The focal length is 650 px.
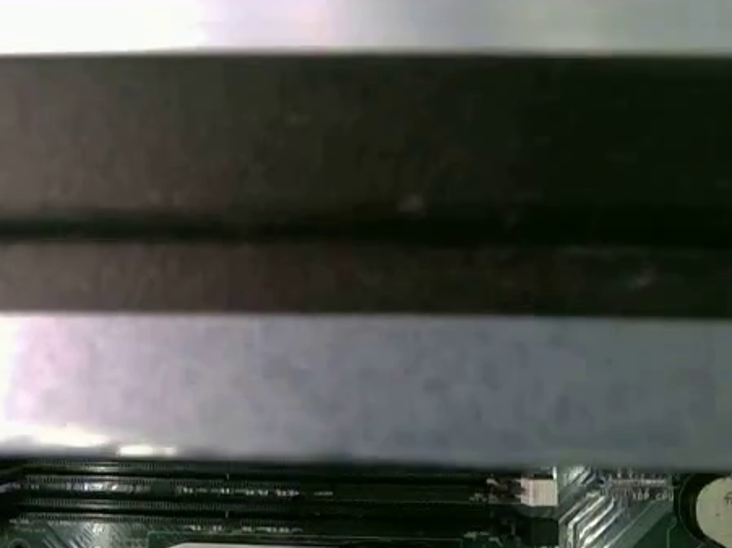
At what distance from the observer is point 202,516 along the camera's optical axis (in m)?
0.168

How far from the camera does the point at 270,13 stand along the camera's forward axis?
214mm

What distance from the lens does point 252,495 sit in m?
0.169

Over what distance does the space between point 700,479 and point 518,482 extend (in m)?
0.050

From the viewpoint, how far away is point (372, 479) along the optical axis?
16.9 centimetres

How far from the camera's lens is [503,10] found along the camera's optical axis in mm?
217

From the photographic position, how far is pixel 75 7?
211 millimetres

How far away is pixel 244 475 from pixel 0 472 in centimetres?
6.5

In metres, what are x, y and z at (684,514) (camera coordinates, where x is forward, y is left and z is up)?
(0.173, -0.085, -0.065)

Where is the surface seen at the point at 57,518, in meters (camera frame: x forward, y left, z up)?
(0.167, 0.085, -0.067)

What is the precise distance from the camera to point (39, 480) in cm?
16.7

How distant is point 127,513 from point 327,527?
55mm

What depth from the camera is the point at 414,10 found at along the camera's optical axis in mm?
216

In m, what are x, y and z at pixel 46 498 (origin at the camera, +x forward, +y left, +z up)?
(0.167, 0.088, -0.062)

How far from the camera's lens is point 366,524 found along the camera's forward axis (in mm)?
168
